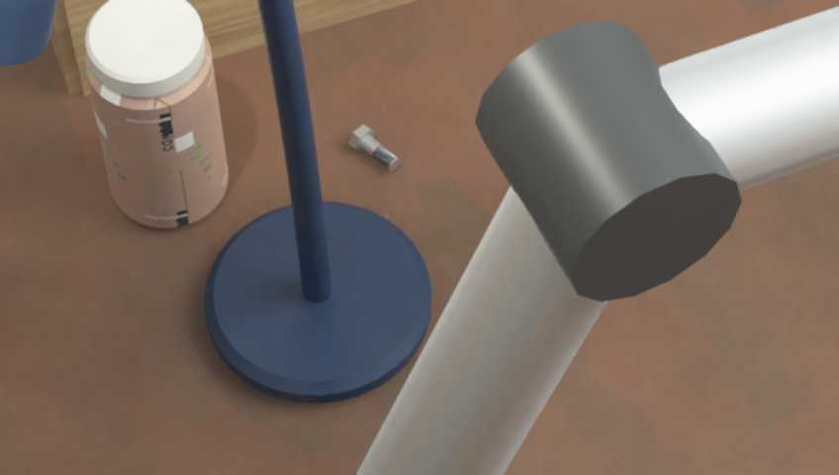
* **lens-to-jar @ (156, 110) distance:** 4.0 feet.
* **distance between the jar @ (156, 110) and the bolt @ (372, 146):** 0.5 feet.
* **est. distance the point at (629, 426) to the point at (384, 402):** 0.4 feet.
* **the bolt @ (372, 146) distance to camera:** 4.4 feet.
* **the point at (699, 422) depth estimate:** 4.1 feet.
* **the point at (310, 253) camera range:** 4.0 feet.
* **the point at (629, 426) distance to camera:** 4.1 feet.
* **lens-to-point at (203, 97) distance:** 4.1 feet.
